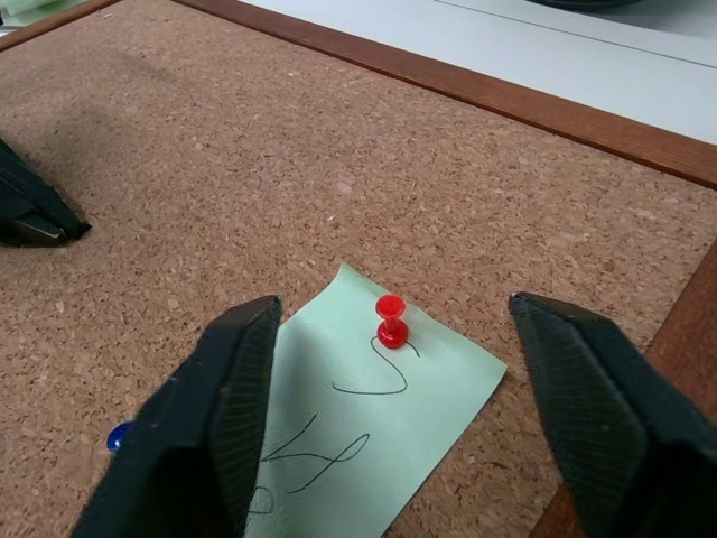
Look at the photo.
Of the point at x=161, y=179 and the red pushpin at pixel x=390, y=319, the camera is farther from the point at x=161, y=179.
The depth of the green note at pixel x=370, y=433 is 9.4 centimetres.
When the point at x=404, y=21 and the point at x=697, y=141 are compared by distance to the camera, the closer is the point at x=697, y=141.
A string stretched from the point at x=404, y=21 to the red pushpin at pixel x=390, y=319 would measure 20.8 centimetres.
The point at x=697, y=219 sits 11.8 centimetres from the camera.
